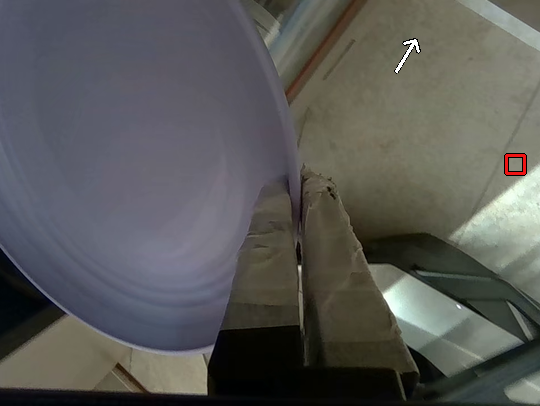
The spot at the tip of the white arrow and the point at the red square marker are 26.6 cm apart.
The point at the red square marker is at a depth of 60.7 cm.
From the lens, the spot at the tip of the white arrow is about 59.7 cm away.
